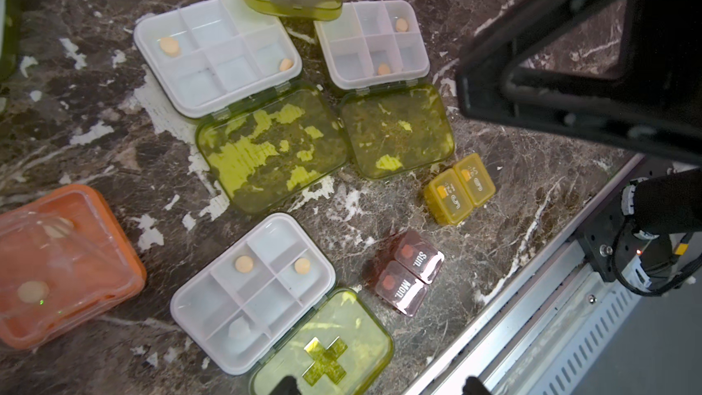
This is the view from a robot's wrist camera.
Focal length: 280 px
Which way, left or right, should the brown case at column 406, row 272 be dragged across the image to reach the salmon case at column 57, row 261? left
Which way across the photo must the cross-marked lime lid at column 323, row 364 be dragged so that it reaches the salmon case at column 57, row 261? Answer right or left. left
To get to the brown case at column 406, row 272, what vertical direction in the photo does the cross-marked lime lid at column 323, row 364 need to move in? up
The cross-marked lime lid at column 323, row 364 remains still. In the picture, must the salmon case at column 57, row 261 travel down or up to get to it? down
